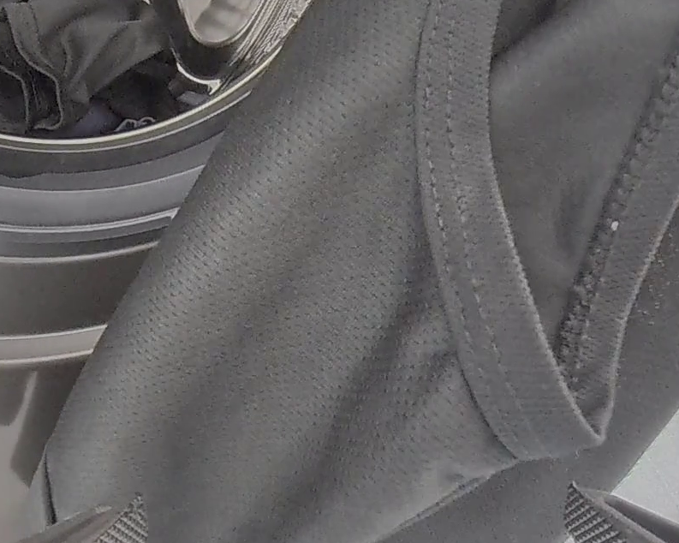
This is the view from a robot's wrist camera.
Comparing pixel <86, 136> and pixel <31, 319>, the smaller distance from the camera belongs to pixel <31, 319>.
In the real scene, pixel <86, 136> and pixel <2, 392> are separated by 153 millimetres, point to point.
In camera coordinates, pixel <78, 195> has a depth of 177 millimetres.
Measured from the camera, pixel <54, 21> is 210 millimetres away.
